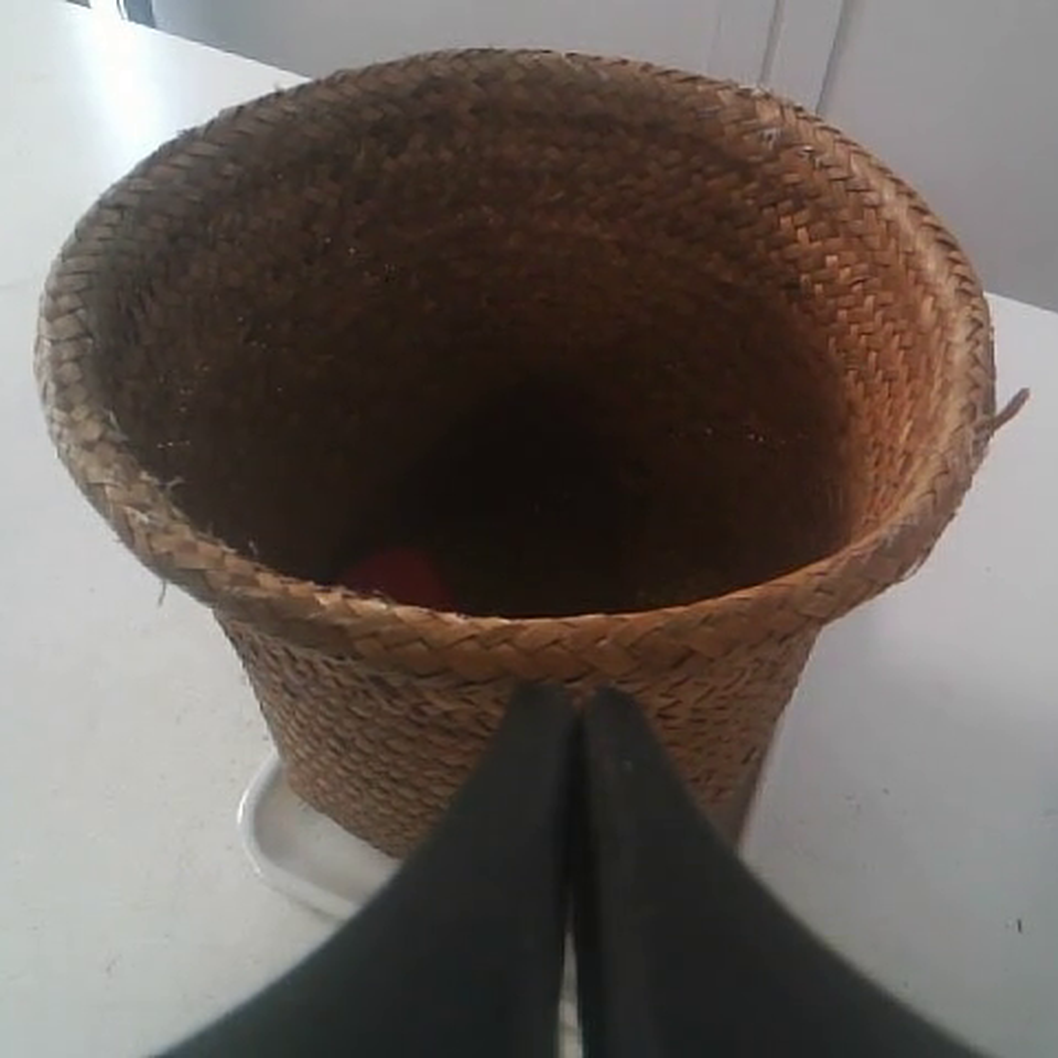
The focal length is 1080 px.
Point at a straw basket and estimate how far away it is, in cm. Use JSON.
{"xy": [510, 373], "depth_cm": 49.0}
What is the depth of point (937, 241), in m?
0.324
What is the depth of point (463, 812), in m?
0.089
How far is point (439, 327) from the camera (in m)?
0.457
